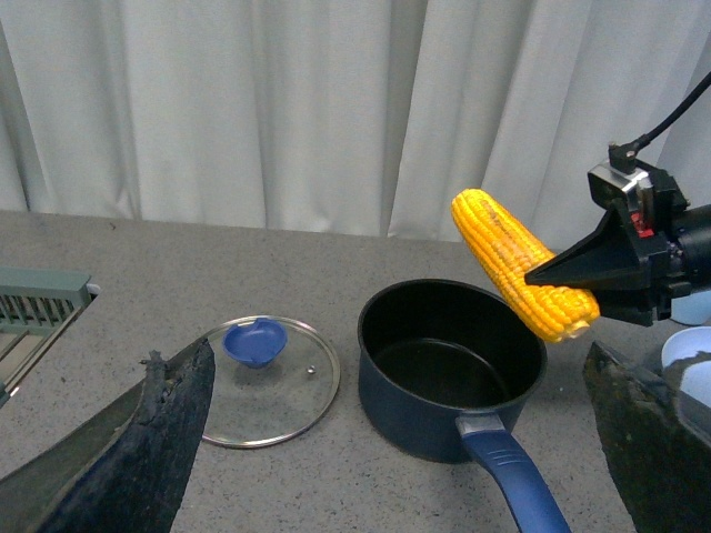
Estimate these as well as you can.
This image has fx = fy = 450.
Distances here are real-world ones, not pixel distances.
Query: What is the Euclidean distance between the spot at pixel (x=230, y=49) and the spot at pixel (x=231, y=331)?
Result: 37 cm.
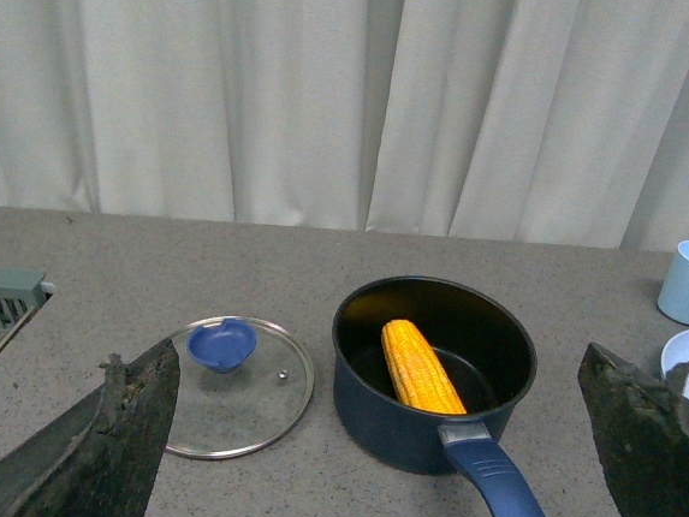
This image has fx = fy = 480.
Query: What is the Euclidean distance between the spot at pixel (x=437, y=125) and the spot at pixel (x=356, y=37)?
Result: 15 cm.
